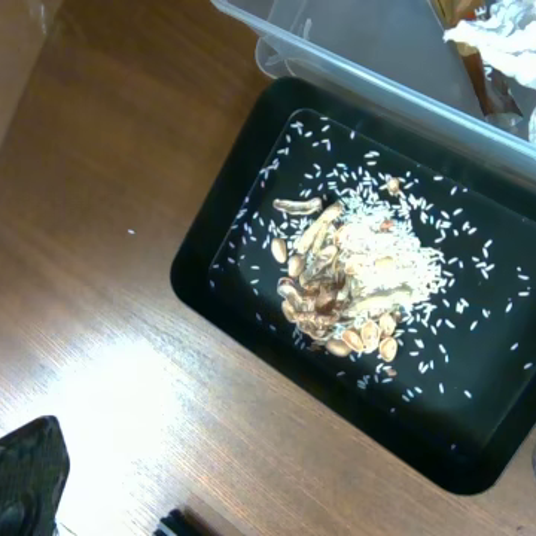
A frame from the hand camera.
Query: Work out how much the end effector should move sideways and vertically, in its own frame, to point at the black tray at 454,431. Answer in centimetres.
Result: 10.6 cm right, then 17.9 cm down
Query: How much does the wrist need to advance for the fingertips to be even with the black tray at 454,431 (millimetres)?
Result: 184 mm
